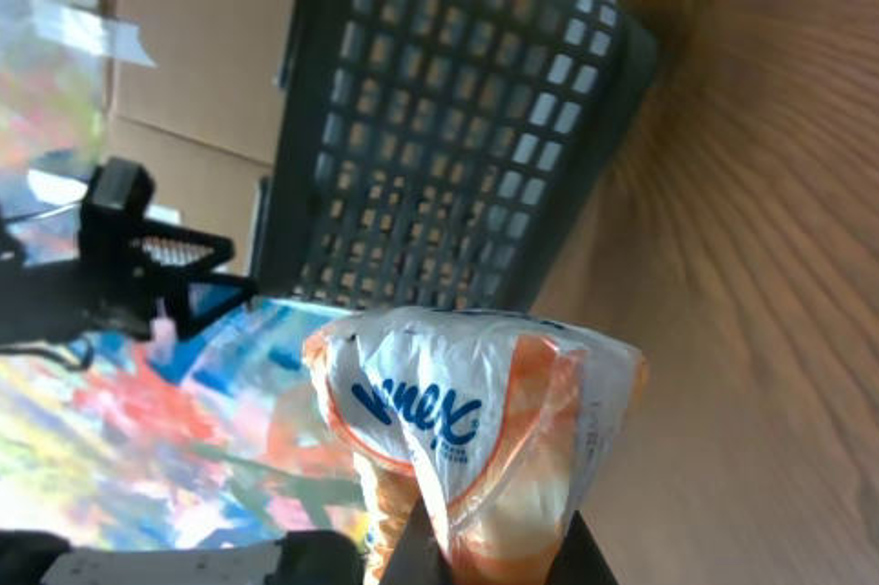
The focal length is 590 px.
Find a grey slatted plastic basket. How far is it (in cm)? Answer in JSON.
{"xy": [464, 101], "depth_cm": 47.6}
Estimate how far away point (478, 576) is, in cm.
7.1
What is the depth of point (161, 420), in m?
1.176
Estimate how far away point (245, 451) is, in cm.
122.2
